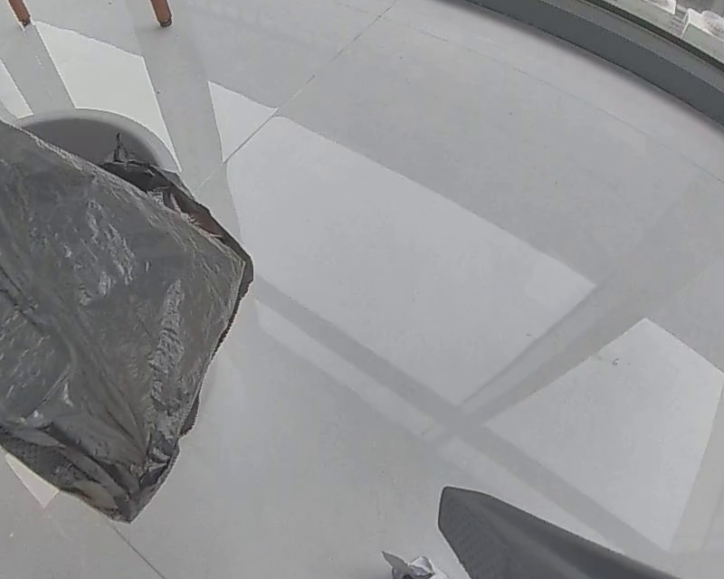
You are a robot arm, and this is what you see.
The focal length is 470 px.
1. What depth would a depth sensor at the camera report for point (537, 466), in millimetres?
417 millimetres
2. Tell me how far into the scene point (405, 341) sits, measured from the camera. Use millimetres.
459 millimetres
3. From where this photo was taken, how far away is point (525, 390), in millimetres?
449 millimetres
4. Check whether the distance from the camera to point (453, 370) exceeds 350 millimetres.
yes
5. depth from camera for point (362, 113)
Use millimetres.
596 millimetres
